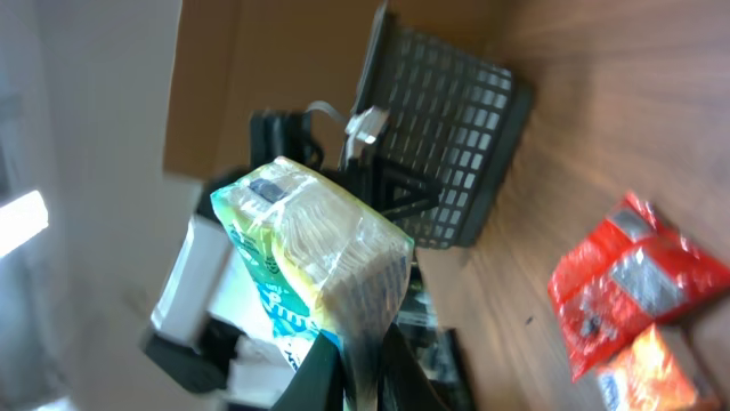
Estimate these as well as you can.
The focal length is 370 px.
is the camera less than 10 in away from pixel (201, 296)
no
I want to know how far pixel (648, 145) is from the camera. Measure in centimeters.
35.6 cm
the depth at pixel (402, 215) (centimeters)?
48.7 cm
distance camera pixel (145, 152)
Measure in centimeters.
275.7 cm
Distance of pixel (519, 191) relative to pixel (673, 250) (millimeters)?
295 mm
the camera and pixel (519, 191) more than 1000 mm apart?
no
